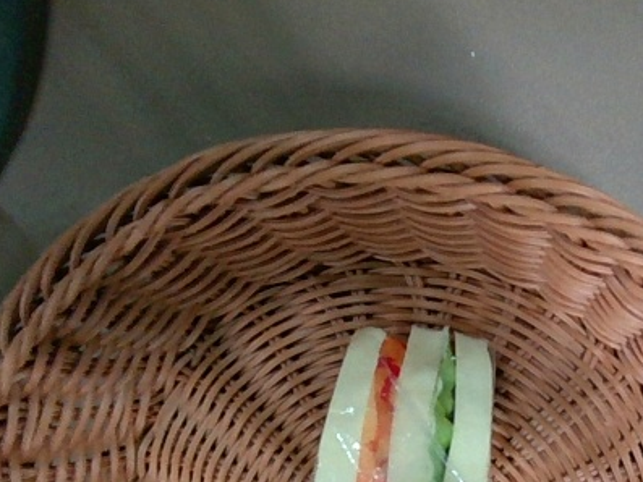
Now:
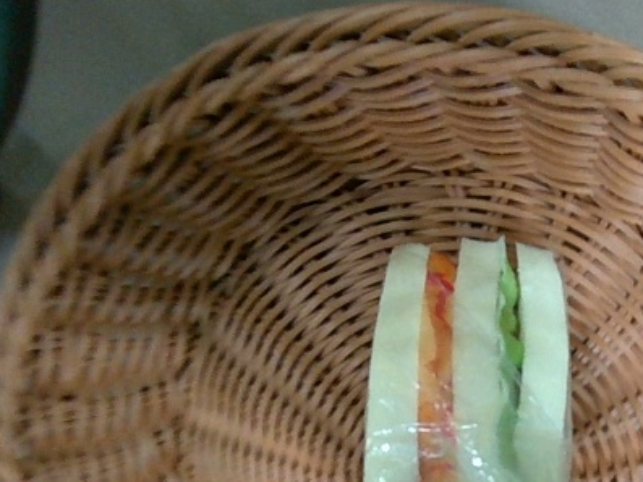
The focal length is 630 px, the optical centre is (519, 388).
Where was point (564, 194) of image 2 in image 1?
[513, 288]
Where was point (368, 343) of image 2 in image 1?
[324, 418]
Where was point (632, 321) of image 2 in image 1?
[572, 402]
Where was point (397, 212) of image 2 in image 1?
[359, 297]
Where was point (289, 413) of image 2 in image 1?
[248, 478]
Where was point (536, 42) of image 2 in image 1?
[491, 171]
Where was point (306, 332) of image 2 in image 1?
[269, 403]
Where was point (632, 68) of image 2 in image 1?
[573, 197]
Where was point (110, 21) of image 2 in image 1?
[92, 109]
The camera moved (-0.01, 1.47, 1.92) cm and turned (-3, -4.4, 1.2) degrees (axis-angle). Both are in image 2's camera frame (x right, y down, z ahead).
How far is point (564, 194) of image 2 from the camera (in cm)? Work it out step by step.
Same point in image 1: (513, 288)
Lens distortion: small
With the camera's turn undone = (513, 288) rotated by (3, 4.4, -1.2) degrees = (559, 253)
Disparity in y = 253 - 194 = 59 px
Pixels from centre = 253 - 388 = -135 px
Depth = (focal length · move down - pixels from centre · move ahead) / disparity = (630 · 1.47 - (-135) · 1.92) / 59 = (926.1 - (-259.2)) / 59 = 1185.3 / 59 = 20.1 cm
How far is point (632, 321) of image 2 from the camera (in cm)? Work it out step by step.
Same point in image 1: (572, 402)
Lens distortion: small
With the camera's turn undone = (572, 402) rotated by (3, 4.4, -1.2) degrees = (621, 367)
Disparity in y = 367 - 321 = 46 px
Pixels from centre = 367 - 388 = -21 px
Depth = (focal length · move down - pixels from centre · move ahead) / disparity = (630 · 1.47 - (-21) · 1.92) / 46 = (926.1 - (-40.32)) / 46 = 966.42 / 46 = 21.0 cm
